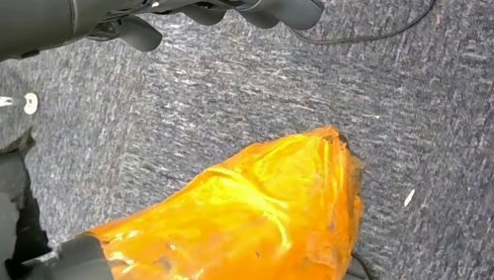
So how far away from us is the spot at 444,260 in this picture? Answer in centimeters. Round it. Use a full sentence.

In camera coordinates, the spot at 444,260 has a depth of 69cm.

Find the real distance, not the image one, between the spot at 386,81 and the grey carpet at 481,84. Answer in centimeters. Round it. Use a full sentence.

Going straight from the spot at 386,81 to the grey carpet at 481,84 covers 13cm.

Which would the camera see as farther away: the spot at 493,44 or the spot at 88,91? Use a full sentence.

Between the spot at 493,44 and the spot at 88,91, the more distant from the lens is the spot at 88,91.

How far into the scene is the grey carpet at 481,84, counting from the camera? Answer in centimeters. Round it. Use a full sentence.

Judging by eye, the grey carpet at 481,84 is 66cm from the camera.

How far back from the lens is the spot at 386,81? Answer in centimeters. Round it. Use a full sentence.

In camera coordinates, the spot at 386,81 has a depth of 71cm.

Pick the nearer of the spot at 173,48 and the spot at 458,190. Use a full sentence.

When the spot at 173,48 and the spot at 458,190 are compared by distance to the camera, the closer is the spot at 458,190.

